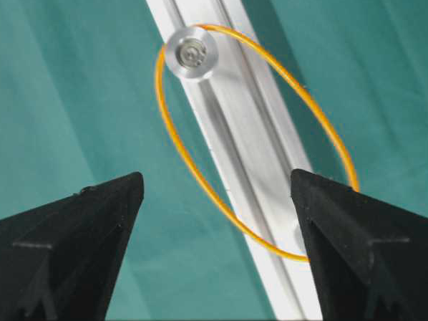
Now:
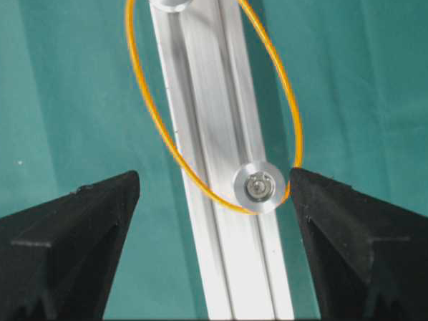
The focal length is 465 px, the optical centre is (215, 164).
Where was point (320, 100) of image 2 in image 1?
[367, 124]
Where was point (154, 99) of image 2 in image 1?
[202, 160]
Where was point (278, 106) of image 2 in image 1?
[325, 139]
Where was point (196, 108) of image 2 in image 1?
[243, 163]
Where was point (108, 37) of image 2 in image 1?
[146, 111]
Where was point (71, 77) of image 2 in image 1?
[120, 157]
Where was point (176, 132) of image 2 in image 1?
[228, 190]
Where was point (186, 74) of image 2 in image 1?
[226, 132]
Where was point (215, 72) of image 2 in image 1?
[254, 123]
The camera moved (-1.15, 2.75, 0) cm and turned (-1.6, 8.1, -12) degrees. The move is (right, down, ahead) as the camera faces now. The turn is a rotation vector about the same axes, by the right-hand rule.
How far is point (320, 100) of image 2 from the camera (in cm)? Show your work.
Same point in image 1: (367, 124)
Lens distortion: small
With the camera's turn undone = (367, 124) rotated by (1.6, -8.1, 12) degrees = (304, 137)
Shift in y = 137 − 100 = 37 px
Pixels from centre = 137 − 164 = -27 px
Depth = (focal length × move down − pixels from centre × move ahead) ÷ shift = (465 × 2.75 − (-27) × 0) ÷ 37 = (1278.75 − 0) ÷ 37 = 1278.75 ÷ 37 = 34.6 cm
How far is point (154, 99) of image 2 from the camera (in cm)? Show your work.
Same point in image 1: (202, 160)
Lens distortion: small
With the camera's turn undone = (202, 160) rotated by (1.6, -8.1, 12) degrees = (138, 137)
Shift in y = 137 − 99 = 38 px
Pixels from centre = 137 − 164 = -27 px
Depth = (focal length × move down − pixels from centre × move ahead) ÷ shift = (465 × 2.75 − (-27) × 0) ÷ 38 = (1278.75 − 0) ÷ 38 = 1278.75 ÷ 38 = 33.7 cm
